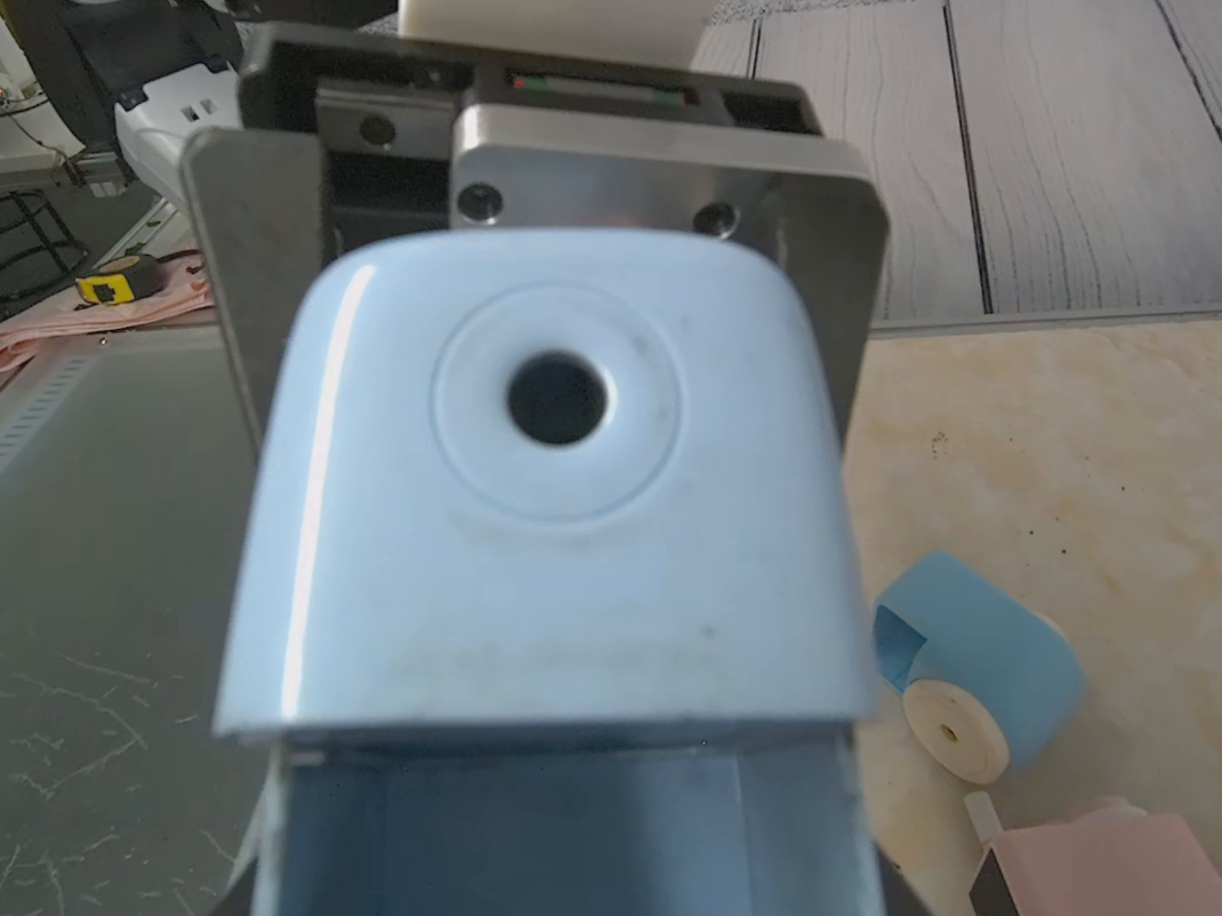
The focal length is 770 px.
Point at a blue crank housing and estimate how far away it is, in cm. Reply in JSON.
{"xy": [975, 680], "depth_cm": 33.9}
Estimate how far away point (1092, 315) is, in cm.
58.6
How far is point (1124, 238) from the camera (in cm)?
60.5
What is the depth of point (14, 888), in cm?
37.1
